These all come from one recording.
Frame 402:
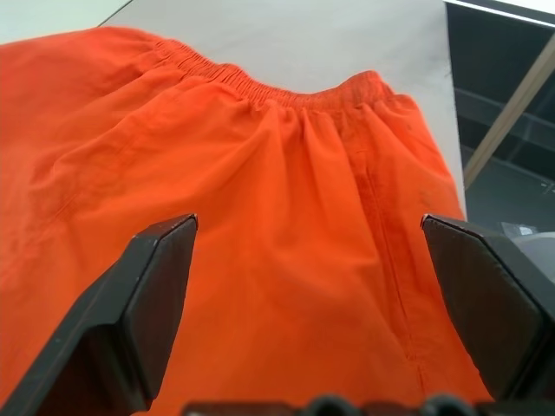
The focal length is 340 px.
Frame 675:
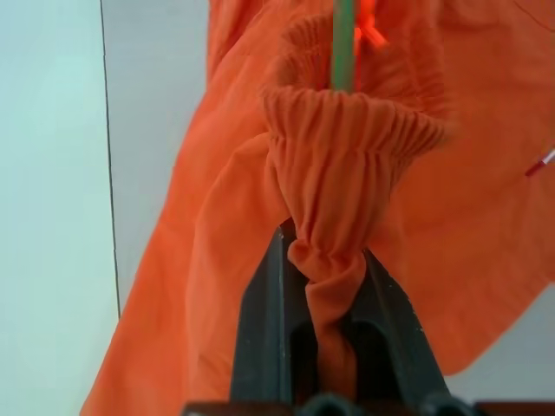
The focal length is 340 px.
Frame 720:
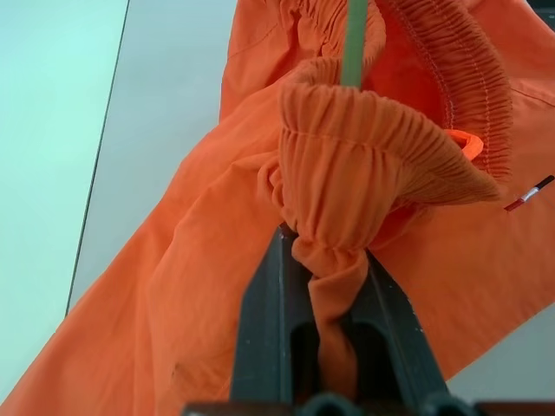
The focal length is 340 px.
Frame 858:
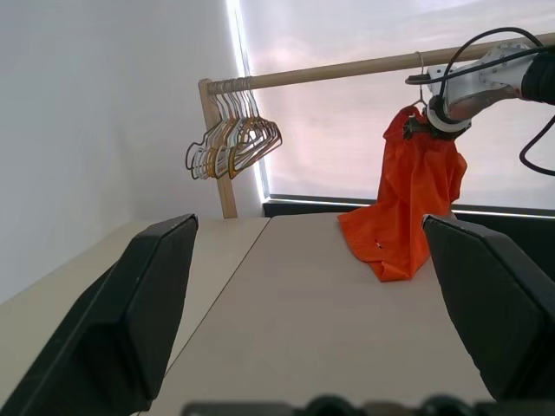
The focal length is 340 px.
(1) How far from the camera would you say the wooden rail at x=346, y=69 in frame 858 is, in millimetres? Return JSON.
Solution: {"answer_mm": 699}
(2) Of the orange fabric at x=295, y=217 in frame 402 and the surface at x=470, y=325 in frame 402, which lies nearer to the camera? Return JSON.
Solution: {"answer": "surface at x=470, y=325 in frame 402"}
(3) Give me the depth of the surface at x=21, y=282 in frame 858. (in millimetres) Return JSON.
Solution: {"answer_mm": 613}
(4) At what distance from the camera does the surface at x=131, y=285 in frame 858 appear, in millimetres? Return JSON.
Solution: {"answer_mm": 66}
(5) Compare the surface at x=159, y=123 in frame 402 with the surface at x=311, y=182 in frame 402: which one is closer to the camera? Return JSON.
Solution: {"answer": "surface at x=311, y=182 in frame 402"}
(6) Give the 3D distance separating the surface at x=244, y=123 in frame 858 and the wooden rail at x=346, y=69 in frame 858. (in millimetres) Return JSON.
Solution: {"answer_mm": 250}
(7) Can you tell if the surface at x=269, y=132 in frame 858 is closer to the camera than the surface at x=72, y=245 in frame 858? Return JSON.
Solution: {"answer": false}
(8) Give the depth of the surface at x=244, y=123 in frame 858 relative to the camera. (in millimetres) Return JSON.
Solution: {"answer_mm": 785}
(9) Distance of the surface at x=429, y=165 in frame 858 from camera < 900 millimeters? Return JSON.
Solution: {"answer": true}
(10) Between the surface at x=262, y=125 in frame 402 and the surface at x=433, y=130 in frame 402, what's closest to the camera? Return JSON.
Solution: {"answer": "surface at x=262, y=125 in frame 402"}
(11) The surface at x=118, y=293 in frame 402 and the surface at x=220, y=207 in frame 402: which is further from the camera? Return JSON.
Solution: {"answer": "surface at x=220, y=207 in frame 402"}
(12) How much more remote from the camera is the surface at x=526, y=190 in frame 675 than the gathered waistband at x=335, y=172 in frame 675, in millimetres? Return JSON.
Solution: {"answer_mm": 124}
